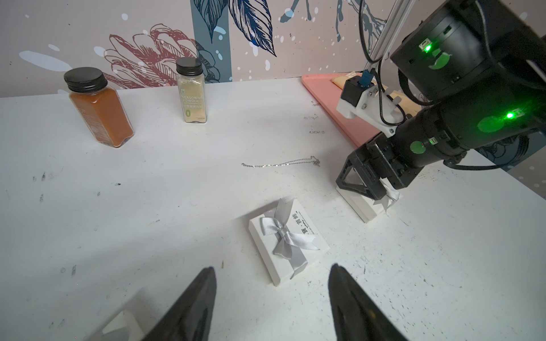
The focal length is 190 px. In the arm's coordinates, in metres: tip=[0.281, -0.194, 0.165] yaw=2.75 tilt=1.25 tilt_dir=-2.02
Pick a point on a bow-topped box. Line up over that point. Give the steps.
Bow-topped box: at (288, 241)
Spot straight below the gripper: (247, 323)
Gap right in the picture: about 0.038 m
Gap up in the picture: about 0.065 m
Picture right, in the arm's axes = (cos(yaw), sin(yaw)) = (cos(2.75), sin(2.75)) = (-0.924, 0.382)
Picture up, in the arm's axes = (-sin(yaw), cos(yaw)) = (-0.382, -0.924)
Move = gap right * picture right + gap up * picture up = 0.038 * (-0.924, 0.382) + 0.065 * (-0.382, -0.924) = (-0.060, -0.046) m
Target = tip + move = (0.281, -0.194) + (-0.060, -0.046) = (0.221, -0.240) m
Length of the move = sqrt((-0.060)^2 + (-0.046)^2) = 0.076 m
Already lined up (within 0.02 m)? 0.076 >= 0.02, so no
